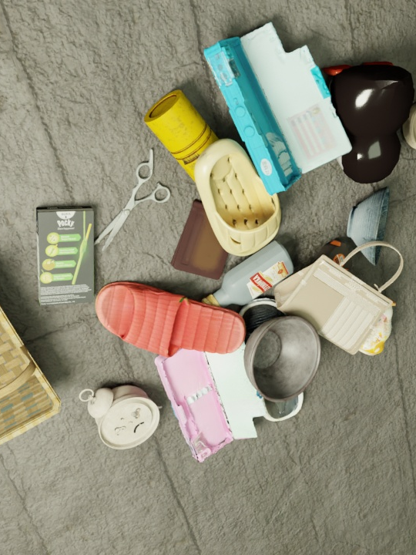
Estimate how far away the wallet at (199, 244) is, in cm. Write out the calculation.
Opposite edges: (200, 201), (175, 269)
Real span ≈ 11.8 cm
Span in pixels = sqrt((200 - 175)^2 + (269 - 201)^2) = 72 px
Focal length ≈ 710 px
Depth = focal length * real span / span in pixels = 710 * 11.8 / 72 = 116.4 cm
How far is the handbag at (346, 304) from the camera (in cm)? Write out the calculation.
Opposite edges: (276, 303), (394, 304)
Real span ≈ 19.8 cm
Span in pixels = sqrt((394 - 276)^2 + (304 - 303)^2) = 118 px
Depth = focal length * real span / span in pixels = 710 * 19.8 / 118 = 119.1 cm
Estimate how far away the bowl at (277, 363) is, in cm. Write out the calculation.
Opposite edges: (280, 316), (280, 401)
Real span ≈ 14.2 cm
Span in pixels = 401 - 316 = 85 px
Depth = focal length * real span / span in pixels = 710 * 14.2 / 85 = 118.6 cm
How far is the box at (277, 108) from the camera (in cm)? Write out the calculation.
Opposite edges: (222, 39), (287, 189)
Real span ≈ 24.2 cm
Span in pixels = sqrt((287 - 222)^2 + (189 - 39)^2) = 163 px
Depth = focal length * real span / span in pixels = 710 * 24.2 / 163 = 105.4 cm
